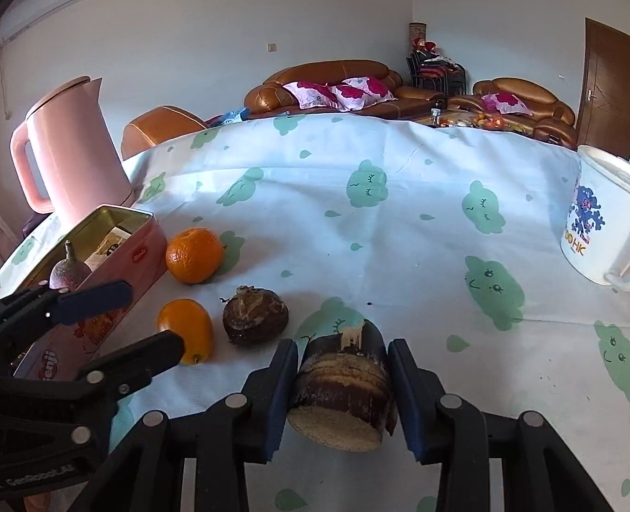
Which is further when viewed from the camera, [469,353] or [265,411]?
[469,353]

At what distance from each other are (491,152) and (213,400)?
1.085ft

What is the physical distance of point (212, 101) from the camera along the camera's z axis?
221.7 centimetres

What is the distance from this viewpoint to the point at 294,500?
0.300ft

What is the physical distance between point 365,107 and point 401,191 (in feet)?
8.07

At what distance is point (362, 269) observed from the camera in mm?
199

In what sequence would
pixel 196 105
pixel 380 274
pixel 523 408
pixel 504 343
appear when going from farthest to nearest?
1. pixel 196 105
2. pixel 380 274
3. pixel 504 343
4. pixel 523 408

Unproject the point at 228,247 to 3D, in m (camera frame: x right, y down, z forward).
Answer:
(-0.076, -0.008, 0.242)

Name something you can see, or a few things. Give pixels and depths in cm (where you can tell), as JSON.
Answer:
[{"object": "cloud-patterned cloth", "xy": [384, 241], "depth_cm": 21.9}, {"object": "tin", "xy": [119, 251], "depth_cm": 18.6}, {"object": "cut brown root chunk", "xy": [342, 385], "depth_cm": 8.9}, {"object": "white printed mug", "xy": [611, 227]}, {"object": "pink kettle", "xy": [68, 158]}]

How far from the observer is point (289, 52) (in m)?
2.41

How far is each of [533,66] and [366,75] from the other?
2.24m

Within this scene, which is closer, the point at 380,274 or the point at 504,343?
the point at 504,343

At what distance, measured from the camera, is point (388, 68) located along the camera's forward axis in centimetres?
297.4

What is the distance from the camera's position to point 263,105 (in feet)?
7.21

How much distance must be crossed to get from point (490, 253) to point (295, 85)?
8.252ft

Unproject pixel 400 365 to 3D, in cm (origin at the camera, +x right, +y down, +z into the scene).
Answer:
(3.0, 3.9, 9.3)

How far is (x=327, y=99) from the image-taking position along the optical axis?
7.085ft

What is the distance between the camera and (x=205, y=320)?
15.4 cm
